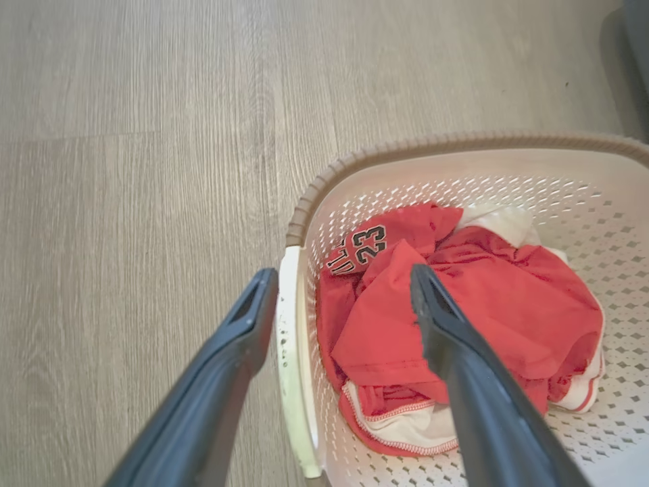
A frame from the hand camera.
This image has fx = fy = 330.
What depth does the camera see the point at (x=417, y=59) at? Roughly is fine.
Maybe 39 centimetres.

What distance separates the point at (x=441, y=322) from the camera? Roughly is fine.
The point at (x=441, y=322) sits about 8 centimetres away.

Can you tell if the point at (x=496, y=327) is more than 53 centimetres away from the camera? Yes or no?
No

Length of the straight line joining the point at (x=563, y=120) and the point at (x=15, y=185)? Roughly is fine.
About 62 centimetres apart.

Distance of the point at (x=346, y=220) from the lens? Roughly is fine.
Roughly 27 centimetres.

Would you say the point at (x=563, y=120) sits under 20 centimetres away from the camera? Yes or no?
No

